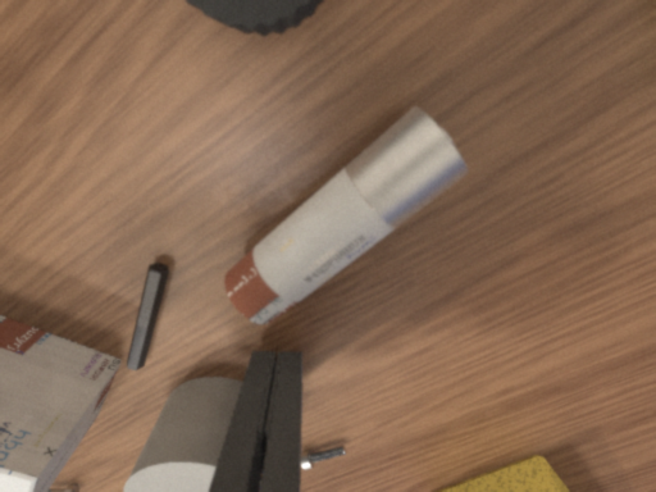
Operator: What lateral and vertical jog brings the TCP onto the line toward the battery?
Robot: 2.3 cm right, 7.0 cm up.
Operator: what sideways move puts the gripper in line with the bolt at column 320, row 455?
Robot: 1.6 cm right.
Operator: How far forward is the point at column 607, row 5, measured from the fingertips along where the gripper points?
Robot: 0.5 cm.
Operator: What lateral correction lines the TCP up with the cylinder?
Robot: 2.9 cm left.
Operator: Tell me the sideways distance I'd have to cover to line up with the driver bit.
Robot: 4.2 cm left.
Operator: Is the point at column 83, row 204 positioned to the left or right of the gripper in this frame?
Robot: Left.
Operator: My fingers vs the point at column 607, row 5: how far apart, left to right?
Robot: 8.5 cm right.
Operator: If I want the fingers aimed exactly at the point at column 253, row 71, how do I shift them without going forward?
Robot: 0.0 cm left, 10.1 cm up.
